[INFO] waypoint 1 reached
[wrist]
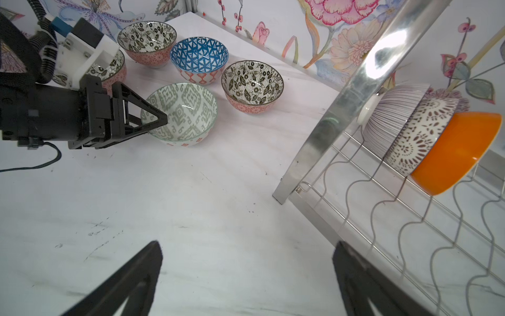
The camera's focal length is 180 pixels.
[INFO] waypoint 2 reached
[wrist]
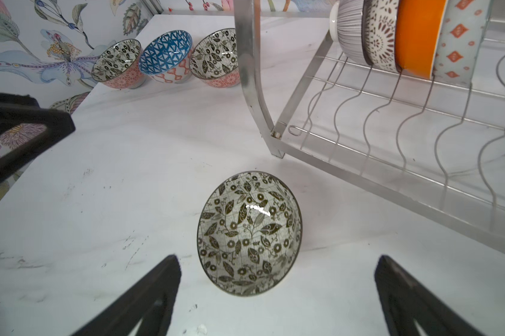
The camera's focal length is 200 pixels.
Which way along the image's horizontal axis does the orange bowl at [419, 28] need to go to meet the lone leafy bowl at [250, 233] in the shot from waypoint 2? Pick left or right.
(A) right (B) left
B
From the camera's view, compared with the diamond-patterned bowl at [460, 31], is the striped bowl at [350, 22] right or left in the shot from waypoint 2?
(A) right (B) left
B
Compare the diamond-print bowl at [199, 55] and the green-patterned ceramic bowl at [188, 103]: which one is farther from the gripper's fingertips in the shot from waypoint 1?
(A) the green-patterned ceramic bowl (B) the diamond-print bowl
B
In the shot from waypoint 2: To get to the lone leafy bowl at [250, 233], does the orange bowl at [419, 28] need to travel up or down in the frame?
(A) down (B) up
A
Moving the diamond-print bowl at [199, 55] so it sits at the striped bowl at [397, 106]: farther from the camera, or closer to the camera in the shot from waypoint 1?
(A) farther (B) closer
B
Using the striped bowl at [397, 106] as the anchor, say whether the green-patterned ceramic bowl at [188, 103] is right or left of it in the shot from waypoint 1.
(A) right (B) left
B
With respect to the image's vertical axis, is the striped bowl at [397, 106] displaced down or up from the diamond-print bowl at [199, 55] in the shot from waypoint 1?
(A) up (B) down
B
